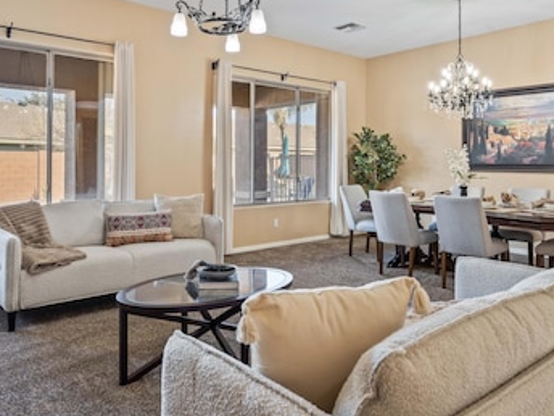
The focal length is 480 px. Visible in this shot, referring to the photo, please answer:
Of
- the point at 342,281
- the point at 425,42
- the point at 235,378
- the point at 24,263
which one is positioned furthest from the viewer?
the point at 425,42

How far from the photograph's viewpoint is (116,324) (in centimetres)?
340

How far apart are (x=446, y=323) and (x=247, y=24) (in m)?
2.64

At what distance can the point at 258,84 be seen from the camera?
629 cm

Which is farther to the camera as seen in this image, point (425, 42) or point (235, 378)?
point (425, 42)

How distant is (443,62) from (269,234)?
334cm

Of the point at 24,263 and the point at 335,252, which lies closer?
the point at 24,263

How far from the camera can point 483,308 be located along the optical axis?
3.84 ft

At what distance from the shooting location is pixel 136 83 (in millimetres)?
4931

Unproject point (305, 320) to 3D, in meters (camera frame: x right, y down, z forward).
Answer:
(0.06, 0.26, 1.17)

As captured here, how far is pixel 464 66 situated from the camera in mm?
5119

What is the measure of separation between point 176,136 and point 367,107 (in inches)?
139

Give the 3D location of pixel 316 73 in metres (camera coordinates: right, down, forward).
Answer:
(0.56, -1.95, 6.86)

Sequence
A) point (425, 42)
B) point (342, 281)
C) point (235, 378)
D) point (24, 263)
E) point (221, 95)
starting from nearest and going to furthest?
point (235, 378) < point (24, 263) < point (342, 281) < point (221, 95) < point (425, 42)

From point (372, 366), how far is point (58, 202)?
4.08m

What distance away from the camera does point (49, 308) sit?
12.2ft

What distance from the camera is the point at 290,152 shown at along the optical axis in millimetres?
6856

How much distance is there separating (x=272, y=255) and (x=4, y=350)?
11.0 ft

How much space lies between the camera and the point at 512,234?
16.7ft

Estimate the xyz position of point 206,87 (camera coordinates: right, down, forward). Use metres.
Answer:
(-0.84, -1.43, 5.57)

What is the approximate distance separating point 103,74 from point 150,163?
1.04 metres

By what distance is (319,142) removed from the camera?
7.24m

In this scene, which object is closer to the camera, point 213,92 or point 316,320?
point 316,320
